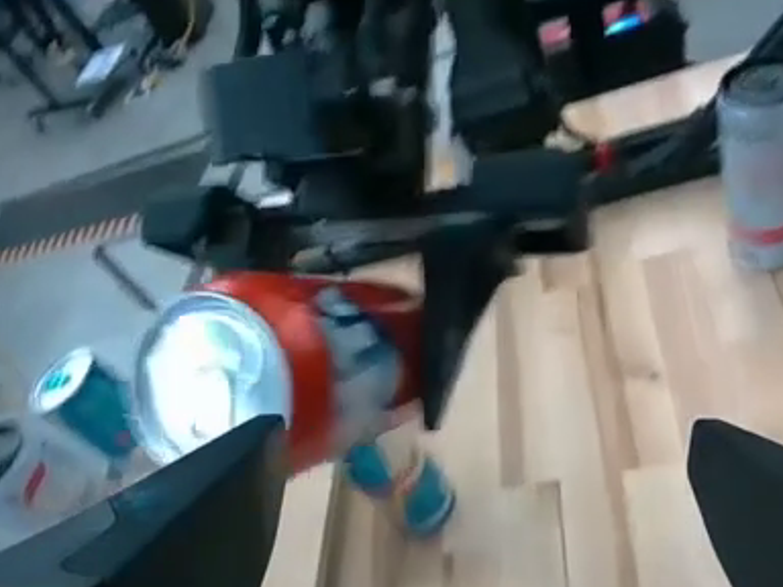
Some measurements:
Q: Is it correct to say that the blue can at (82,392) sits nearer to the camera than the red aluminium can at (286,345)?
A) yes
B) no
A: B) no
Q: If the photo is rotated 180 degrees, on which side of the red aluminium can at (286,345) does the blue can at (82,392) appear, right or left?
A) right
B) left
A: A) right
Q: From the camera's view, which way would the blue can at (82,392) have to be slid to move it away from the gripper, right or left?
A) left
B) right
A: A) left
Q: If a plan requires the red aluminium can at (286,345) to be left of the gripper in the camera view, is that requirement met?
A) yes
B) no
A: A) yes
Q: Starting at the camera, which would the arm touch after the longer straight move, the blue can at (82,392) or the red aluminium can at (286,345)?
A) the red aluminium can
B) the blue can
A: B) the blue can
